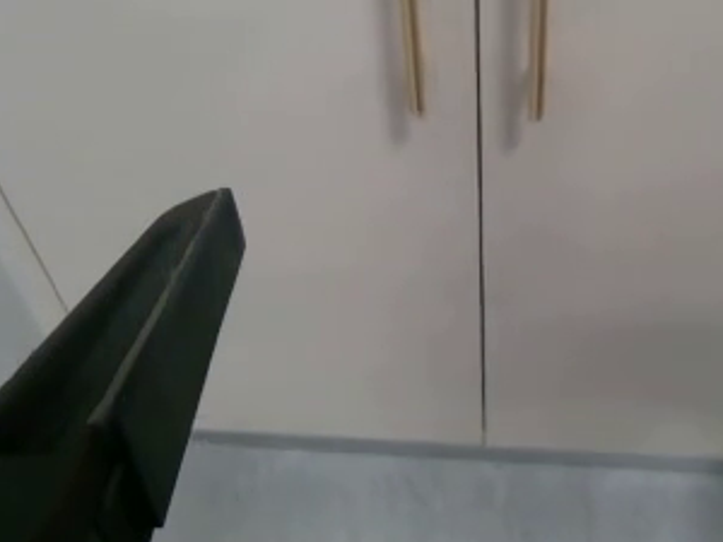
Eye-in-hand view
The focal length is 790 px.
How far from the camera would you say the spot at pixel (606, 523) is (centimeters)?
87.1
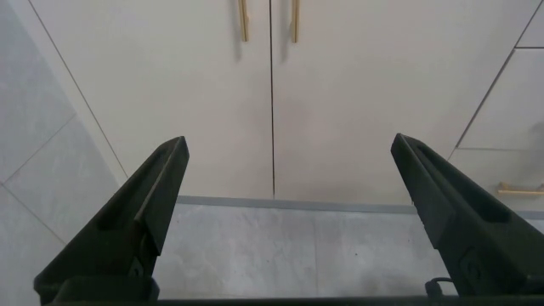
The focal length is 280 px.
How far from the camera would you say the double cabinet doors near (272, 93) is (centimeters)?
53.9
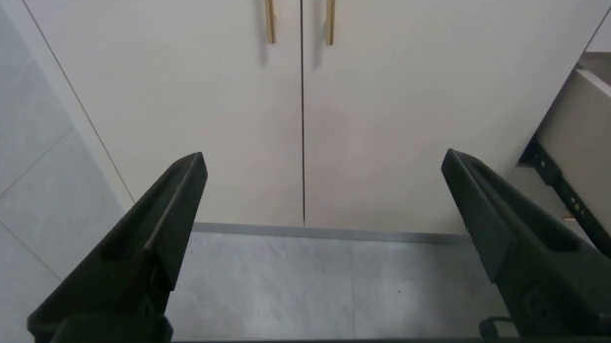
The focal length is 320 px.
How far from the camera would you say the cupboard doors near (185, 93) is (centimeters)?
53.3
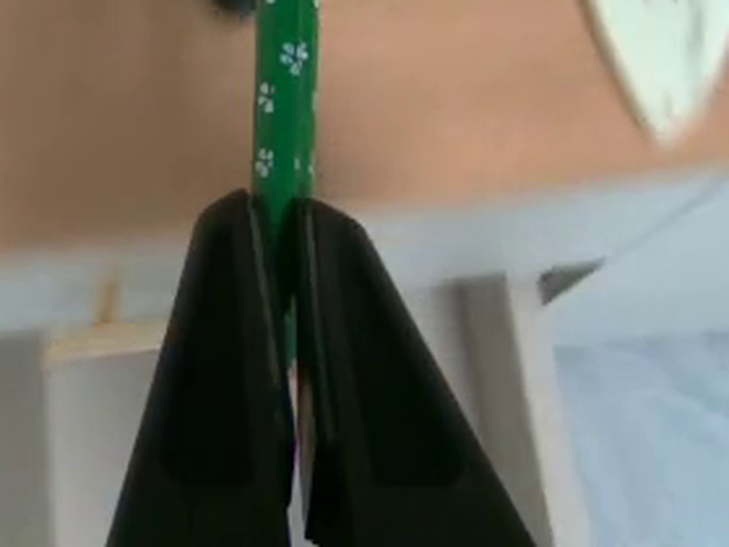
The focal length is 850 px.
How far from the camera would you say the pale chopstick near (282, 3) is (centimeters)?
14.0
